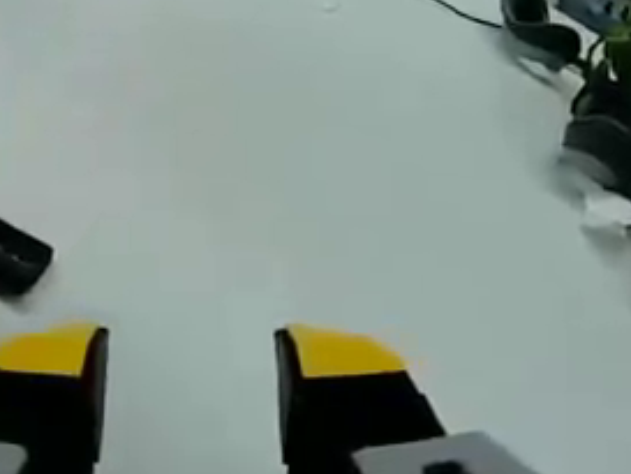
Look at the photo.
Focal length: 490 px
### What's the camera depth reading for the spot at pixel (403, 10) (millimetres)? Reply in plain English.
The depth is 630 mm.

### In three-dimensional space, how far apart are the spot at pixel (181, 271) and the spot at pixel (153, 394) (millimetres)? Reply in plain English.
~79 mm

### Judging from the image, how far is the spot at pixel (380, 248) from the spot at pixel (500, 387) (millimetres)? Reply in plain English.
~133 mm

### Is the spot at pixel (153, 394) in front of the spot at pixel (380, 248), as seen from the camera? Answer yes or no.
Yes

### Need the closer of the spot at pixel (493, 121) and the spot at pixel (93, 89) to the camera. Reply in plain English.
The spot at pixel (93, 89) is the nearer one.

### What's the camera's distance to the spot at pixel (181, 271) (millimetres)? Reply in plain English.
282 mm.

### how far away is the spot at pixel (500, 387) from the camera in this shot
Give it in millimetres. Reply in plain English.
It's about 304 mm away.

